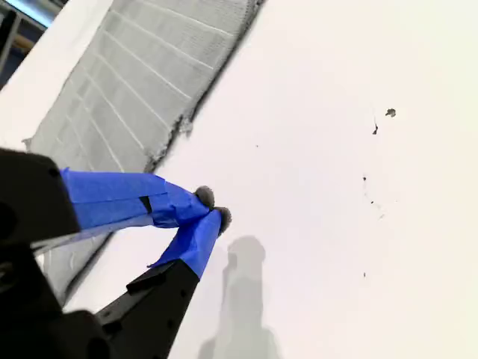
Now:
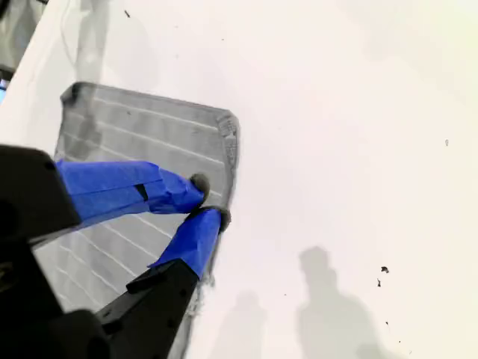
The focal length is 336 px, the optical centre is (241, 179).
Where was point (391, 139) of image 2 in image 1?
out of view
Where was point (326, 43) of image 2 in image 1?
out of view
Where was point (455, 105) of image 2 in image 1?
out of view
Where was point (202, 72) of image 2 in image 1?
out of view
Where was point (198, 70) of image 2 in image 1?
out of view
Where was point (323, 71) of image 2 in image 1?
out of view
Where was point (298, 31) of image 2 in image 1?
out of view
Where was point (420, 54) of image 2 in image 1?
out of view
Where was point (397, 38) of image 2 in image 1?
out of view
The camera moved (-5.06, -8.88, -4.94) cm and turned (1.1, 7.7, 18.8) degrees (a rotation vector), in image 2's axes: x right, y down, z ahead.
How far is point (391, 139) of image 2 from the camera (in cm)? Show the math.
Same point in image 1: out of view, so can't triangulate
Estimated depth ≈ 18.0 cm
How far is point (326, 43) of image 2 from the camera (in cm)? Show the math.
Same point in image 1: out of view, so can't triangulate
Estimated depth ≈ 21.0 cm
